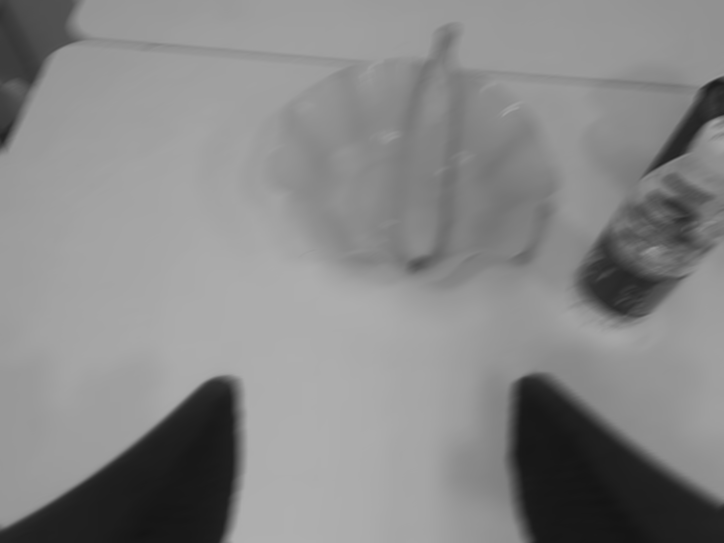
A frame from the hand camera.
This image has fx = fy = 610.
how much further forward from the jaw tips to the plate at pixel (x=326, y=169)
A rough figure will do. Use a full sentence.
The fingertips would draw level with the plate at pixel (x=326, y=169) after a forward move of 40 cm.
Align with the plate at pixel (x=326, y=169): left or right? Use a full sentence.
To center on the plate at pixel (x=326, y=169), the arm must translate left.
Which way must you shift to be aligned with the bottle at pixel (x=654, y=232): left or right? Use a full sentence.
For alignment with the bottle at pixel (x=654, y=232), the direction of travel is right.
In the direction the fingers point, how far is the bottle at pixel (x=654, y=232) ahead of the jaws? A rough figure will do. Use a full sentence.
The approach-axis offset between the TCP and the bottle at pixel (x=654, y=232) is 25 cm.
